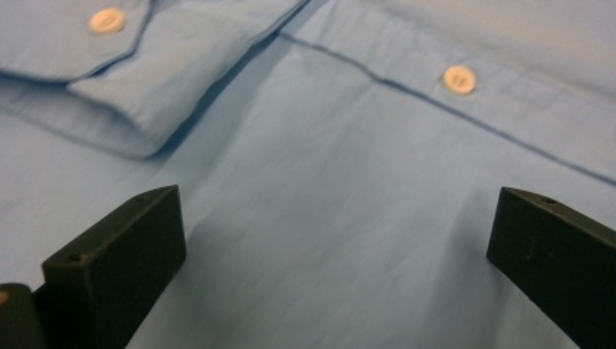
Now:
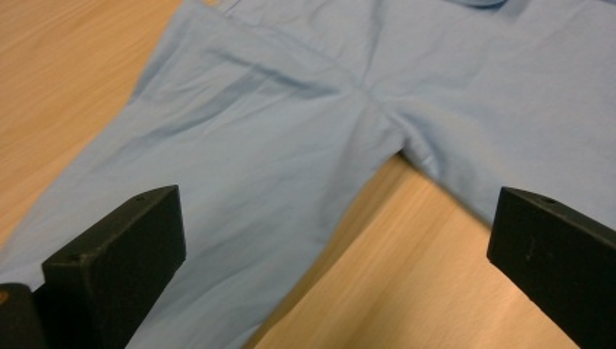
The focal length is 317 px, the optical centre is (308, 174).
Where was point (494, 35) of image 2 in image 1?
out of view
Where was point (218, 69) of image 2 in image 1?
out of view
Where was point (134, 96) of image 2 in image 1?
out of view
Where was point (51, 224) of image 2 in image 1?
out of view
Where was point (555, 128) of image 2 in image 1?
out of view
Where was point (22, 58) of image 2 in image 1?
out of view
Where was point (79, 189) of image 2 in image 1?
out of view
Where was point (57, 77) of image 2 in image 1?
out of view
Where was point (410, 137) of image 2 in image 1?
out of view
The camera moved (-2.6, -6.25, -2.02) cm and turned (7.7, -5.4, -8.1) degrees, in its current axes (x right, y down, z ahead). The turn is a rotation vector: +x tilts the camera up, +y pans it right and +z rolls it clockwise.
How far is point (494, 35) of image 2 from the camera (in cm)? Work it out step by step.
Match in image 1: out of view, so can't triangulate
Depth ≈ 21.9 cm
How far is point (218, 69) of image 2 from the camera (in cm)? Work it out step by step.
Match in image 1: out of view, so can't triangulate
Depth ≈ 21.8 cm
